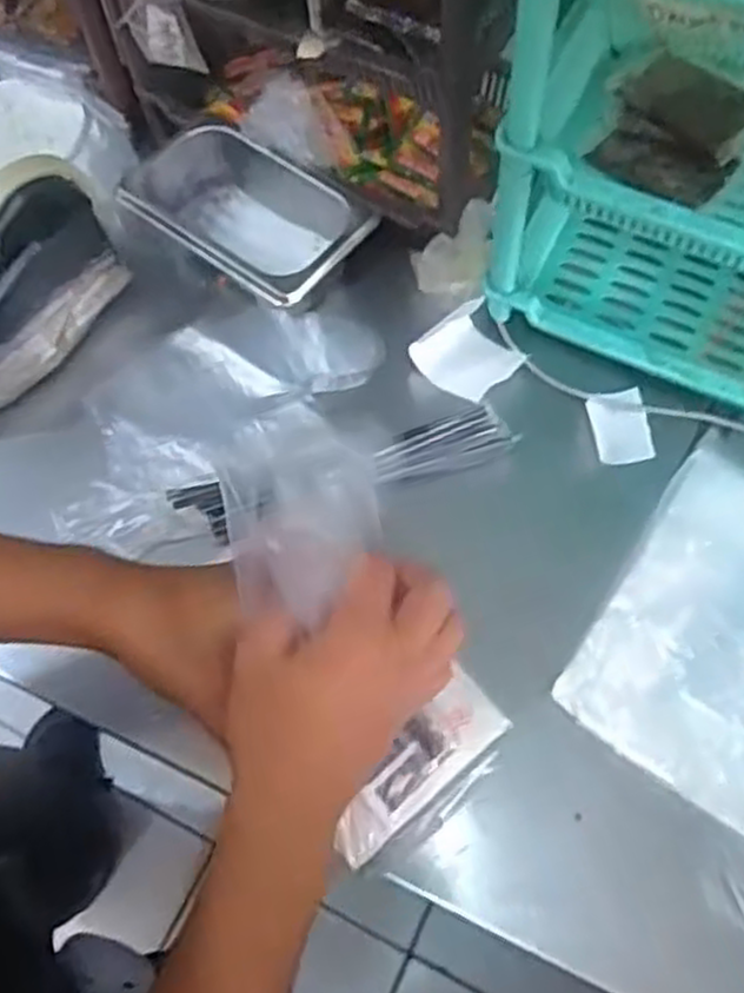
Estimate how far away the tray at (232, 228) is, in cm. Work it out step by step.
Edge pixels: (157, 151), (338, 270)
Physical size ≈ 16.0 cm
Apparent size = √((338 - 157)² + (270 - 151)²) = 217 px
Focal length ≈ 910 px
Distance = focal length × physical size / apparent size = 910 × 16.0 / 217 = 67.1 cm
